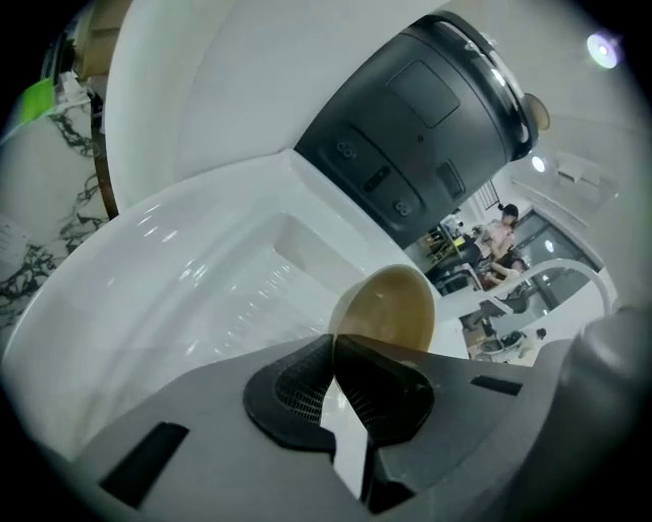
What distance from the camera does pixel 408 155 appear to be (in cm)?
33.0

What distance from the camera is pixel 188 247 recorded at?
0.091 meters

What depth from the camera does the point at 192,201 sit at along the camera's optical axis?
0.324 feet

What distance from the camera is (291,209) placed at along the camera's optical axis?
18.3 cm

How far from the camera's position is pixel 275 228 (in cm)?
17.5

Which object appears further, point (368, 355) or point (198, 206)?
point (198, 206)

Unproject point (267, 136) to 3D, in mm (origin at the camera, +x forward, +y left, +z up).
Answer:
(153, 78, 154)

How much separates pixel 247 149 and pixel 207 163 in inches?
2.18

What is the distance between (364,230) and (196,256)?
9.36 inches

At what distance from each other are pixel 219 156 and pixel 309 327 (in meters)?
0.198

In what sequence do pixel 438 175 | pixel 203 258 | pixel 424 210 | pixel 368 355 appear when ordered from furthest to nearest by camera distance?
pixel 424 210, pixel 438 175, pixel 203 258, pixel 368 355

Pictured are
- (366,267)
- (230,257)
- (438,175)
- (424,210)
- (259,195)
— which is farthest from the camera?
(424,210)

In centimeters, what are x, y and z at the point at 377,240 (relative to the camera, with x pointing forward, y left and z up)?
(27.9, -8.6, 3.9)

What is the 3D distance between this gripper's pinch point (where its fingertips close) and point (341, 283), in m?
0.105

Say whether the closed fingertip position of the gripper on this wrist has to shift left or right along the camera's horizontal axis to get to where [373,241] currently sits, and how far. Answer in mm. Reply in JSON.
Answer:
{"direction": "right", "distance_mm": 68}

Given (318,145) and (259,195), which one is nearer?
(259,195)

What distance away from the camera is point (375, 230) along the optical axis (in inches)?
10.97

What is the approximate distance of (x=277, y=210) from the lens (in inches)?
6.64

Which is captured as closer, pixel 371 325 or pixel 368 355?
pixel 368 355

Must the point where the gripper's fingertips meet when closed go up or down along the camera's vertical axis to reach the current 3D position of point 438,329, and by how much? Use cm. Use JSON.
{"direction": "down", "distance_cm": 11.9}

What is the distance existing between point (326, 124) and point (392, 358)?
1.568 feet

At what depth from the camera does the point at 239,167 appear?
145mm

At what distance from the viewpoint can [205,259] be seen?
0.099 m

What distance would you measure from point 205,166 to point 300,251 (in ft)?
0.454

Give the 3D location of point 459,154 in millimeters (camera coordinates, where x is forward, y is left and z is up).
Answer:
(288, -339, 281)

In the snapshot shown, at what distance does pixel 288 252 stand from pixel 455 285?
5.354ft

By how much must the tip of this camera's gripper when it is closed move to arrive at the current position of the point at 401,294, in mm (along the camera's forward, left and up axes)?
(26, -58, 23)
